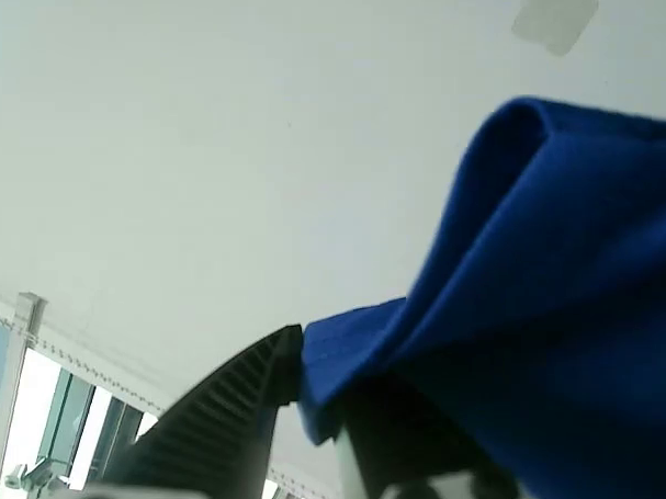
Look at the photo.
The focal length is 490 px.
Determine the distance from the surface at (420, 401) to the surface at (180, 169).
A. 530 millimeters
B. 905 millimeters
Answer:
A. 530 millimeters
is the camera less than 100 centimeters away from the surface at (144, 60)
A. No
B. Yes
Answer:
B. Yes
